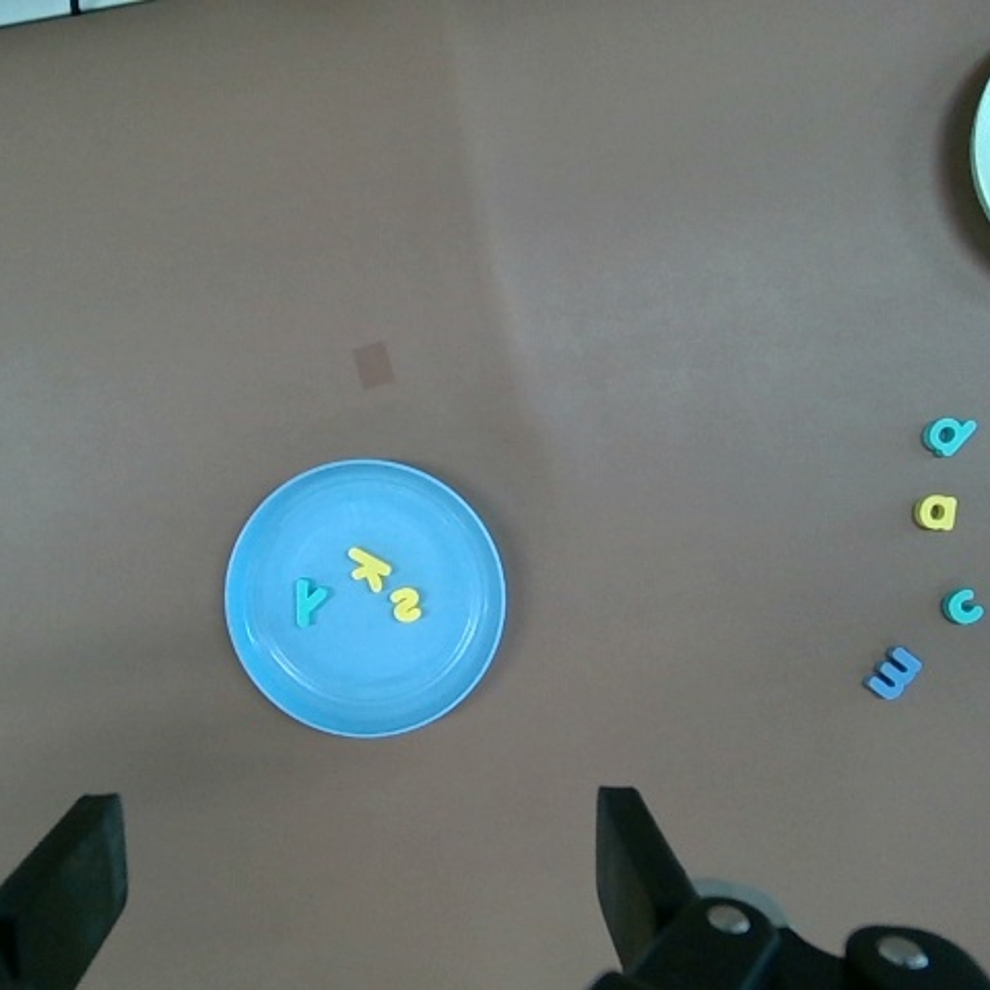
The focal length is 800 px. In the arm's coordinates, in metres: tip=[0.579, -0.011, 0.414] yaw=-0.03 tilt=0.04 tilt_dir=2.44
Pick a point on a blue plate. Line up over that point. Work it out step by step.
Blue plate: at (364, 578)
Going straight down, the gripper lands at: (419, 553)
Gap right in the image ≈ -0.041 m
Gap up in the image ≈ -0.017 m
Image right, in the arm's axes = (cos(yaw), sin(yaw)) = (cos(-0.03), sin(-0.03)) = (1.000, -0.030)
Image up, in the arm's axes = (-sin(yaw), cos(yaw)) = (0.030, 1.000)
Move = gap right * image right + gap up * image up = -0.041 * (1.000, -0.030) + (-0.017) * (0.030, 1.000) = (-0.042, -0.016) m
Goal = tip + move = (0.579, -0.011) + (-0.042, -0.016) = (0.537, -0.027) m
Length of the move = sqrt((-0.042)^2 + (-0.016)^2) = 0.045 m
Lined up before the move (within 0.02 m)? 0.045 >= 0.02, so no
